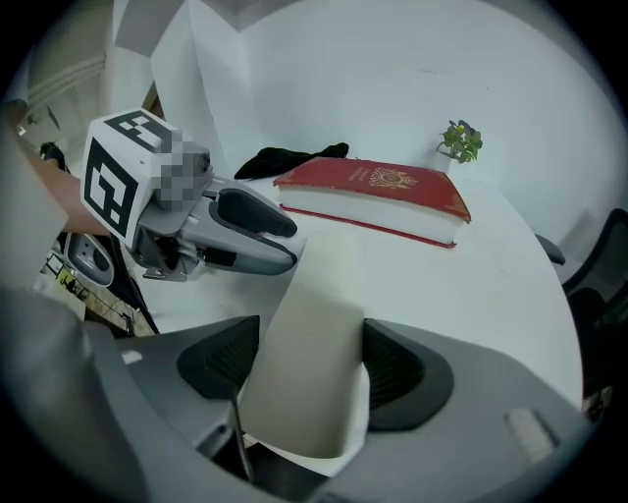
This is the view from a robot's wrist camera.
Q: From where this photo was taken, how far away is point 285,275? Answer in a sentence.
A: Along the camera's viewing axis, point 285,275 is 15.4 centimetres out.
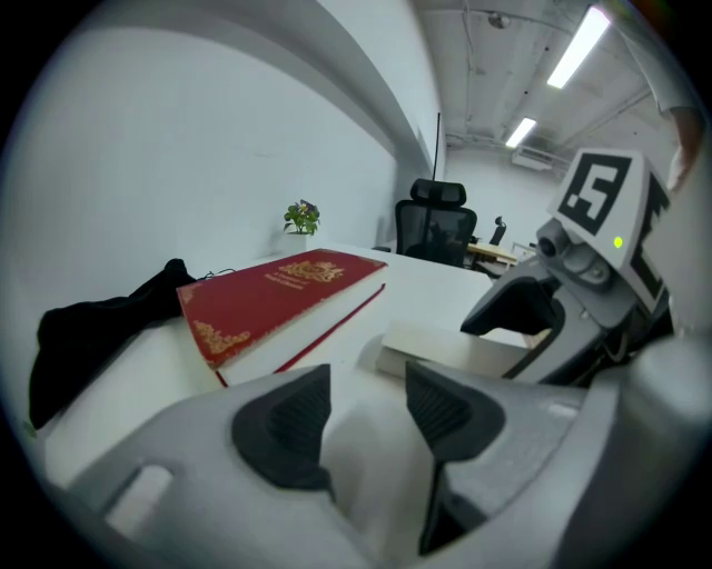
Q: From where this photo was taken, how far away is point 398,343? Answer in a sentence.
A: Along the camera's viewing axis, point 398,343 is 13.8 centimetres out.
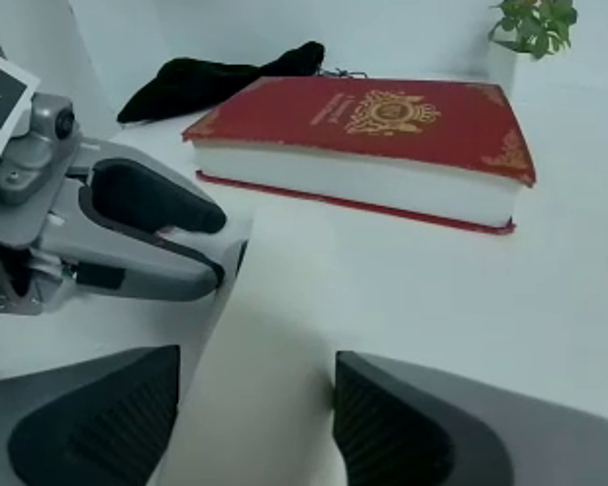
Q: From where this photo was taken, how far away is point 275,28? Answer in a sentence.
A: Along the camera's viewing axis, point 275,28 is 42.8 centimetres out.
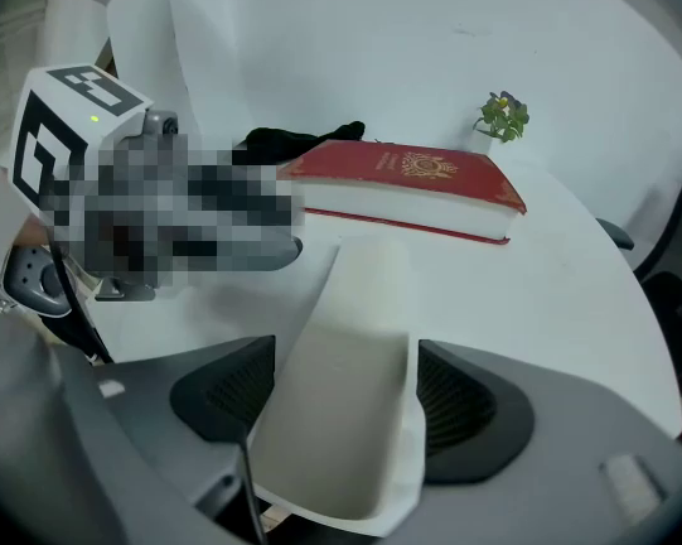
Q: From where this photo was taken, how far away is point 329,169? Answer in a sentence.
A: Along the camera's viewing axis, point 329,169 is 19.4 centimetres out.
